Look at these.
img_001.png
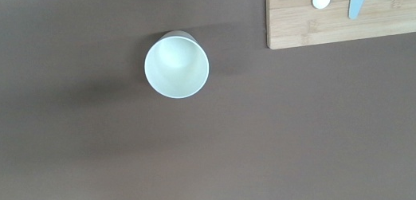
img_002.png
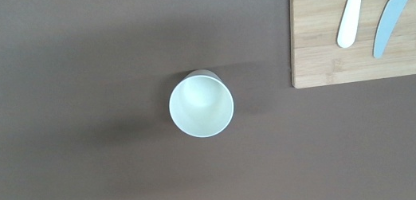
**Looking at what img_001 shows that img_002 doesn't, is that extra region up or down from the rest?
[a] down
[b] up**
a

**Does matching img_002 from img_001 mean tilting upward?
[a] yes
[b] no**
a

